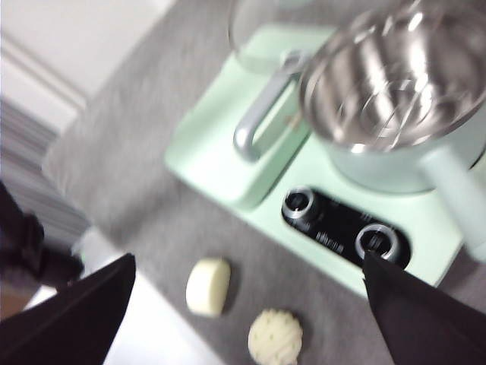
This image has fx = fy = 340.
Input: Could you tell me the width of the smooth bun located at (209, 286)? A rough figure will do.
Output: 2 inches
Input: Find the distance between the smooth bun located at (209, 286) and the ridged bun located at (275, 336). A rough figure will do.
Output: 4 inches
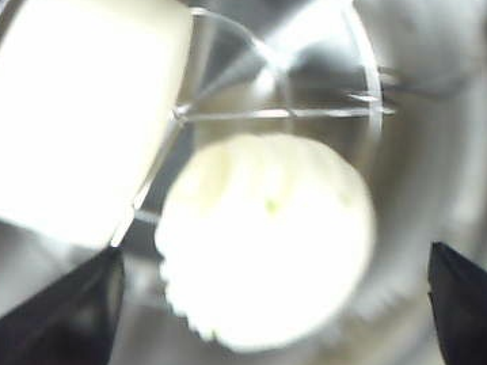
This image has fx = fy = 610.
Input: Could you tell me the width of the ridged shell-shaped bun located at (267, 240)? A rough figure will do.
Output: 2 inches
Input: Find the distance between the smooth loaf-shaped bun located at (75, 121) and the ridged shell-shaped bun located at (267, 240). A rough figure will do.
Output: 2 inches
